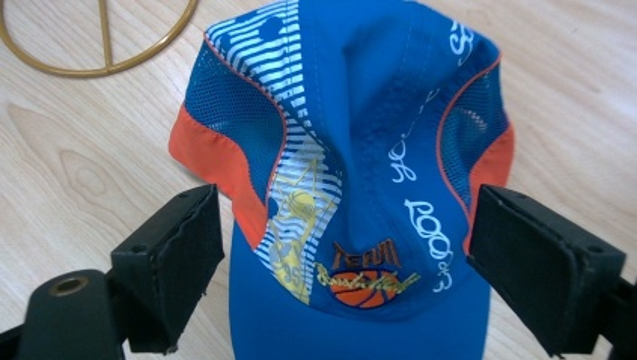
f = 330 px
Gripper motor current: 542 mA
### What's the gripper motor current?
The gripper motor current is 542 mA.

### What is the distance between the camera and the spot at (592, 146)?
approximately 8.9 inches

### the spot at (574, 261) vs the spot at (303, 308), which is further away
the spot at (303, 308)

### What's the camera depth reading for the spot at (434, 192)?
approximately 5.9 inches

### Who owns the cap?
I can't tell from the photo who owns the cap.

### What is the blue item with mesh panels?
It's a cap with a brim.

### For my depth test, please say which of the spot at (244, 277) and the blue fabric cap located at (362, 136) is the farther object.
the spot at (244, 277)

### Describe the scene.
A blue cap with orange trim, mesh panels and white lettering lies on a light wood-grain surface. Two black gripper fingers reach in from the lower left and right. Part of a thin, curved, brass-coloured object shows at the top left.

